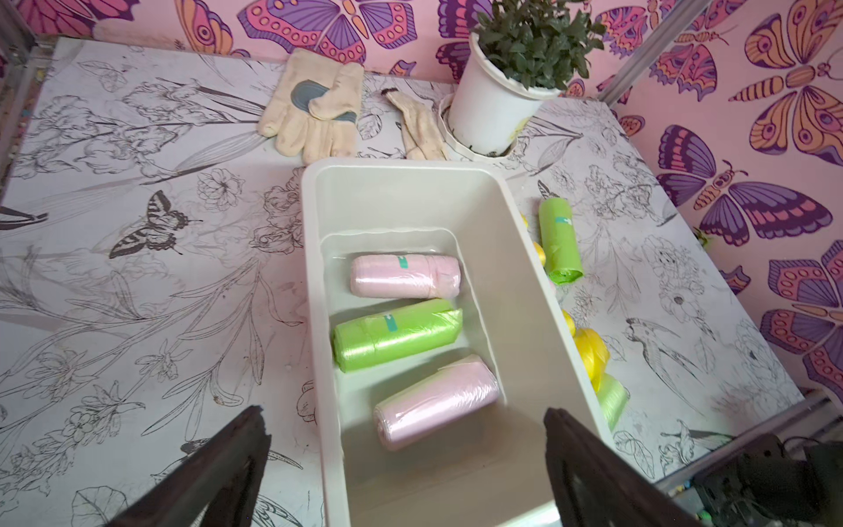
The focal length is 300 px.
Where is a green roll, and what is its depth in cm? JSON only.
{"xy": [376, 339], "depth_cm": 31.0}
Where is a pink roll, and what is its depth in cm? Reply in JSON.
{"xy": [461, 388], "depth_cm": 31.1}
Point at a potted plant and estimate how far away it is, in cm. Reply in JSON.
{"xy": [531, 45], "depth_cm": 38.7}
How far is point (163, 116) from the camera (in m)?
0.400
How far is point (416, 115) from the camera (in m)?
0.500
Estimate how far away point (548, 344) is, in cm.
26.8
